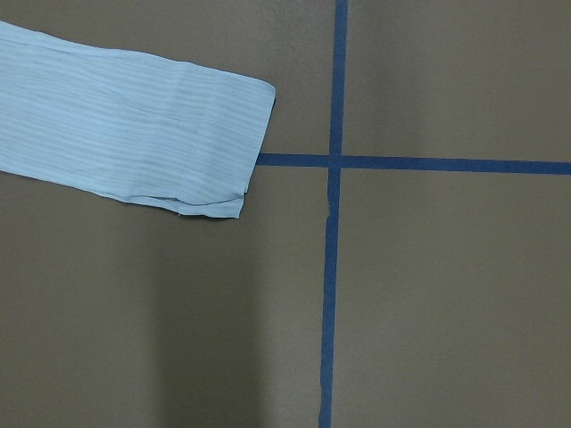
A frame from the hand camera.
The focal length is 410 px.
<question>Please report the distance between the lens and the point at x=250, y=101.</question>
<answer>~33.5 cm.</answer>
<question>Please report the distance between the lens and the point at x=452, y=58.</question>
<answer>~33.2 cm.</answer>
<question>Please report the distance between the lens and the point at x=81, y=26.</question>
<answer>~34.2 cm.</answer>
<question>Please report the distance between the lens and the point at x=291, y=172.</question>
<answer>~33.6 cm.</answer>
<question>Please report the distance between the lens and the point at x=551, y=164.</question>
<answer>~32.9 cm.</answer>
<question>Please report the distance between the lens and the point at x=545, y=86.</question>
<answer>~33.0 cm.</answer>
